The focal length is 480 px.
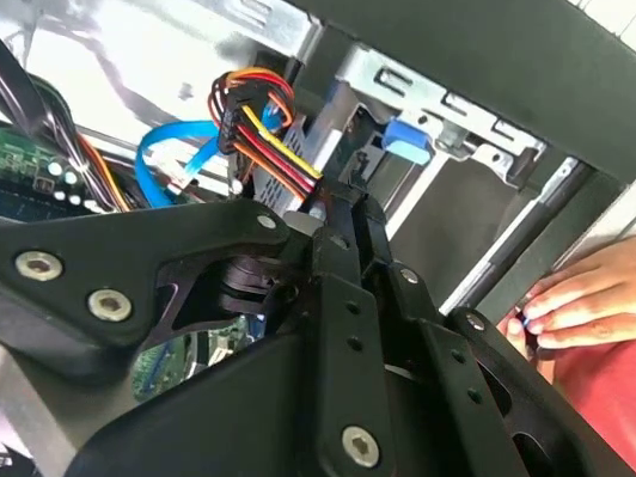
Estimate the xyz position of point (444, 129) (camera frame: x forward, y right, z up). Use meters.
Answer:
(0.170, 0.045, 0.039)

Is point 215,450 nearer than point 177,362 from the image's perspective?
Yes

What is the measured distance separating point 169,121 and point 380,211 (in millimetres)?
204

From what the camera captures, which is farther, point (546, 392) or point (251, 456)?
point (546, 392)

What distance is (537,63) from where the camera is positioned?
0.143 metres

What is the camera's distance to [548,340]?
1.451 feet

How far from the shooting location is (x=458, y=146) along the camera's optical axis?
17.4cm

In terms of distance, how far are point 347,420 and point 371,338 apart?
2.2cm

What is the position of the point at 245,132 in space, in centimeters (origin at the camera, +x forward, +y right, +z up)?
(16.1, -2.5, 3.6)

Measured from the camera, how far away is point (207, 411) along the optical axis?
0.224ft

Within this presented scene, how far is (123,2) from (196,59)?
0.049m

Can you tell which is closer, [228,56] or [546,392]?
[546,392]

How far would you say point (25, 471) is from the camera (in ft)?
1.122

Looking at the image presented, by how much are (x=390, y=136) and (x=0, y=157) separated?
251 millimetres

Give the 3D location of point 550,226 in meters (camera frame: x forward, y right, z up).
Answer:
(0.184, 0.090, 0.005)

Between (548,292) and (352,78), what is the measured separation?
379 mm

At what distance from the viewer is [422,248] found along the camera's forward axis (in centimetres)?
26.9

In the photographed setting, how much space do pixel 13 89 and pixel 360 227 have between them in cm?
13.3

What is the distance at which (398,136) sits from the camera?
164 mm

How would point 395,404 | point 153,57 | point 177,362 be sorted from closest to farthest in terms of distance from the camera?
1. point 395,404
2. point 153,57
3. point 177,362

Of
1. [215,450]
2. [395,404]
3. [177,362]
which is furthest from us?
[177,362]

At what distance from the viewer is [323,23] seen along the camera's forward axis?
5.05 inches

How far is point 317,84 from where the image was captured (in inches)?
5.46
